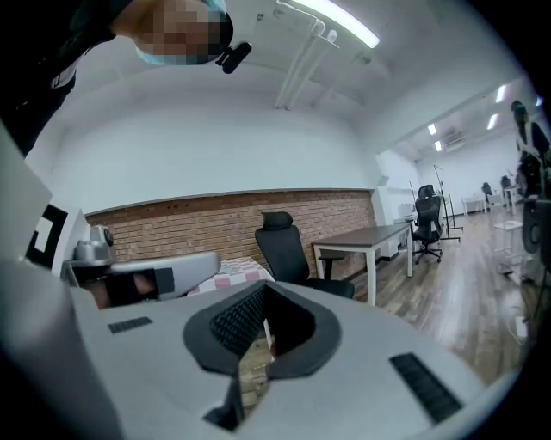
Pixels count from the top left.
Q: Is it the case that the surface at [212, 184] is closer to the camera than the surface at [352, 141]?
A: Yes
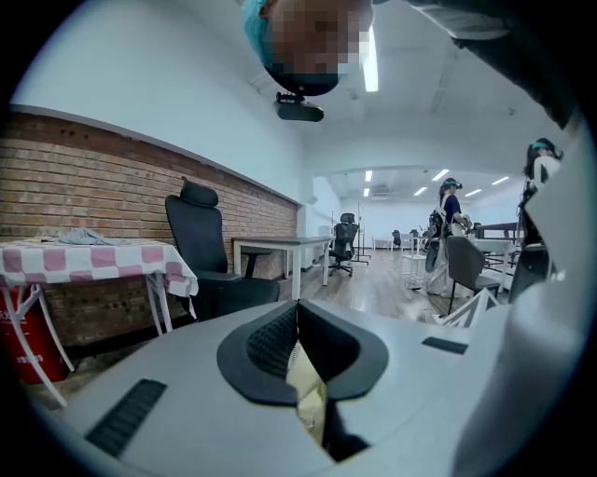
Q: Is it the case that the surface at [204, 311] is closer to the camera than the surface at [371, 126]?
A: Yes
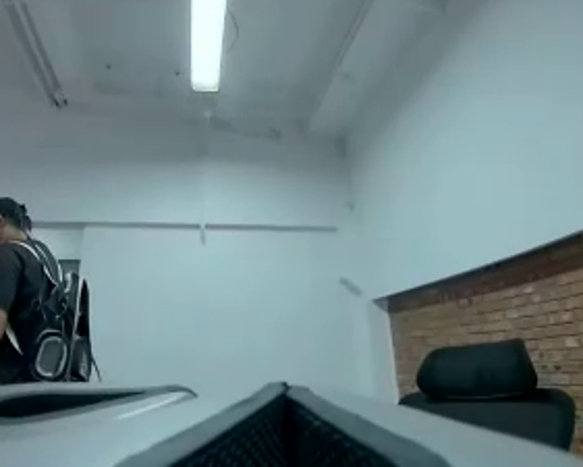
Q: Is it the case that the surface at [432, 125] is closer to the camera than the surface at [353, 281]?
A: Yes
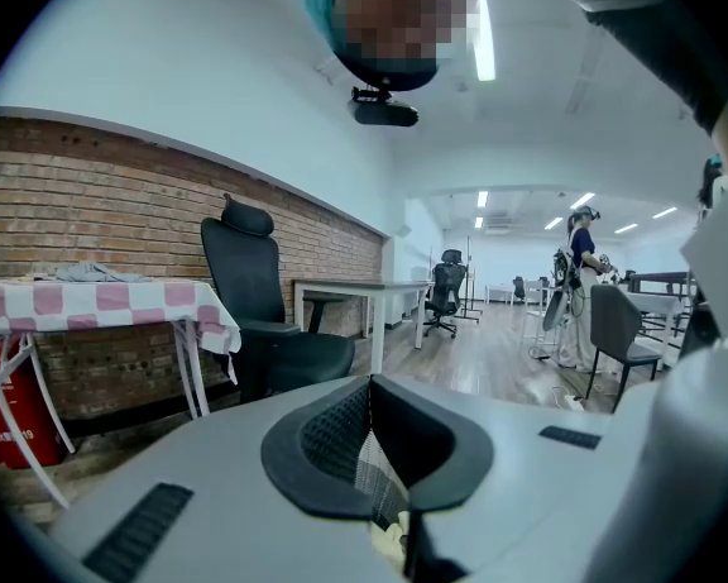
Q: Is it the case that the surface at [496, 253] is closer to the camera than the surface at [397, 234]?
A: No
